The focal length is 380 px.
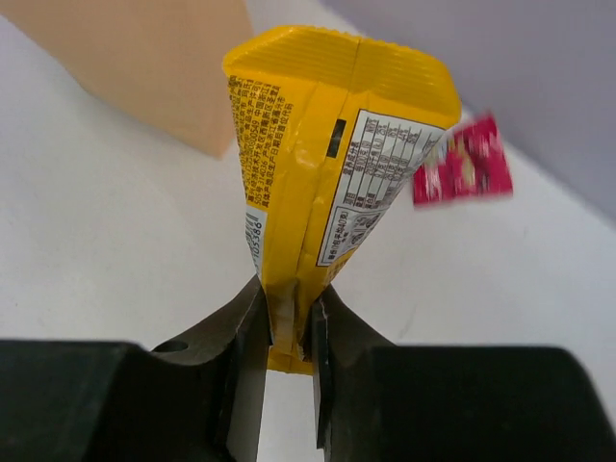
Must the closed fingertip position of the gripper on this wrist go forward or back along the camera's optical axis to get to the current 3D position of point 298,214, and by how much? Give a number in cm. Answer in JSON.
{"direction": "back", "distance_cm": 5.1}

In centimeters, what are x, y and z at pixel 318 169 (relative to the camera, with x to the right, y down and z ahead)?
(0.2, -1.6, 9.2)

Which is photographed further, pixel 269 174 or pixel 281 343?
pixel 281 343

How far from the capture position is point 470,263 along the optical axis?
0.375 meters

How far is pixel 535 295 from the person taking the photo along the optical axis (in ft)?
1.187

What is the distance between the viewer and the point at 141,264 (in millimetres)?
398

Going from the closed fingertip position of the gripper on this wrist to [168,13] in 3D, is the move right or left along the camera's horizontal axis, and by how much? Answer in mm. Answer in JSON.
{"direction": "left", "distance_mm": 99}

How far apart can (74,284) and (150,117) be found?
0.195 m

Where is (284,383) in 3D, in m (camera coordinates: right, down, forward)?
(-0.023, 0.138, 0.354)

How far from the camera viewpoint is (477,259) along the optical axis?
0.375 m

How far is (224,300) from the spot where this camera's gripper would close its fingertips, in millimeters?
249

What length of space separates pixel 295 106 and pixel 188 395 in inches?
2.55

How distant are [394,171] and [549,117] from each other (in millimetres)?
355

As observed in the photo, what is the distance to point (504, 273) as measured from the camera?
36.9 centimetres

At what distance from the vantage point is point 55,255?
40.8cm

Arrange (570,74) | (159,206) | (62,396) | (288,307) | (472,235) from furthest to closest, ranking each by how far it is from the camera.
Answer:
(159,206), (472,235), (570,74), (288,307), (62,396)

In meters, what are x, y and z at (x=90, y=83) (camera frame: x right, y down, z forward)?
(-0.221, -0.156, 0.379)

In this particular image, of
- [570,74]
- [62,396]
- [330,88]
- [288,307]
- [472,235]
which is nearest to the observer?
[62,396]

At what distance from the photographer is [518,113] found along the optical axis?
15.03 inches

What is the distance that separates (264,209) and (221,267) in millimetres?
302

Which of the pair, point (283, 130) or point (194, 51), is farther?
point (194, 51)

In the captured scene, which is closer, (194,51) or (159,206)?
(194,51)

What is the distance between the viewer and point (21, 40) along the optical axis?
0.499m

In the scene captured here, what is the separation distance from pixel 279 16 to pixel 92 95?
0.256 m

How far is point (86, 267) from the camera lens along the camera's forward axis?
0.402 metres

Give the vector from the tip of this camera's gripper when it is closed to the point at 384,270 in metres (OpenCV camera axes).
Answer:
(0.083, 0.018, 0.229)

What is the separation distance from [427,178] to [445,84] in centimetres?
32.4
